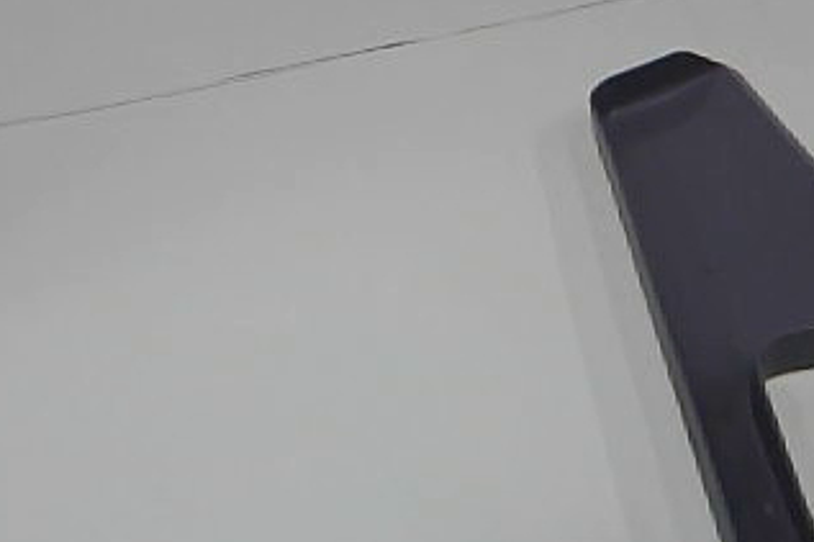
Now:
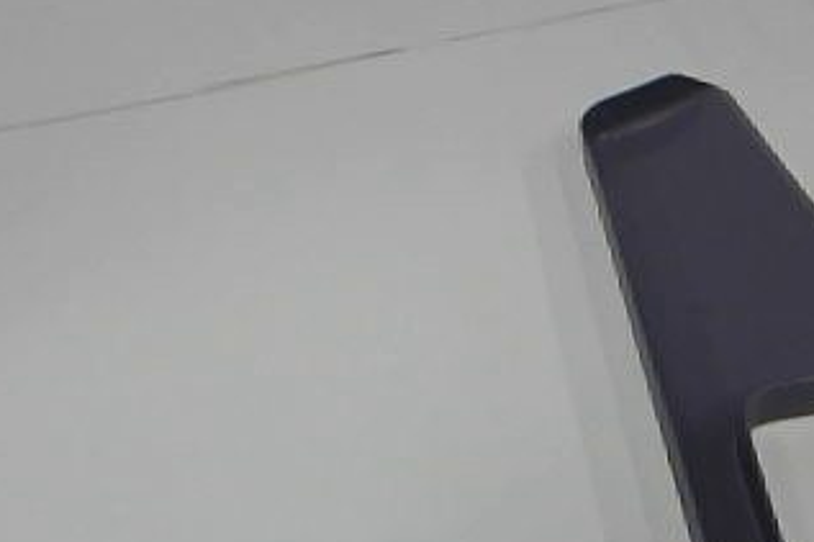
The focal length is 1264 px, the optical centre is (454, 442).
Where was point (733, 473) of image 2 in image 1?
[747, 425]
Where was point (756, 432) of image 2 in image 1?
[770, 384]
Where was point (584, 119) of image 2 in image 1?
[593, 95]
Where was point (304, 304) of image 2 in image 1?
[316, 274]
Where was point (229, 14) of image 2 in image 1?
[245, 12]
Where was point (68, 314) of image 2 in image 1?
[82, 288]
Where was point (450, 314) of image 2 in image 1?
[462, 280]
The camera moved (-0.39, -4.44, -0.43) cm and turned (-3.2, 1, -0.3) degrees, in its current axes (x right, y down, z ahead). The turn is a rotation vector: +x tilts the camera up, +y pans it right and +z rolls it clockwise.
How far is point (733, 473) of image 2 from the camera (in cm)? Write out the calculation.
In image 1: (747, 425)
Lens distortion: small
Corrected for the turn = (747, 425) rotated by (3.2, -1, 0.3) degrees = (725, 356)
Shift in y = 356 - 473 = -117 px
Pixels from centre = 356 - 442 = -86 px
Depth = (focal length * move down - pixels from centre * move ahead) / shift = (1264 * (-4.44) - (-86) * (-0.43)) / (-117) = (-5612.16 - 36.98) / (-117) = -5649.14 / (-117) = 48.3 cm
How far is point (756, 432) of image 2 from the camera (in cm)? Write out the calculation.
In image 1: (770, 384)
Lens distortion: small
Corrected for the turn = (770, 384) rotated by (3.2, -1, 0.3) degrees = (748, 315)
Shift in y = 315 - 432 = -117 px
Pixels from centre = 315 - 442 = -127 px
Depth = (focal length * move down - pixels from centre * move ahead) / shift = (1264 * (-4.44) - (-127) * (-0.43)) / (-117) = (-5612.16 - 54.61) / (-117) = -5666.77 / (-117) = 48.4 cm
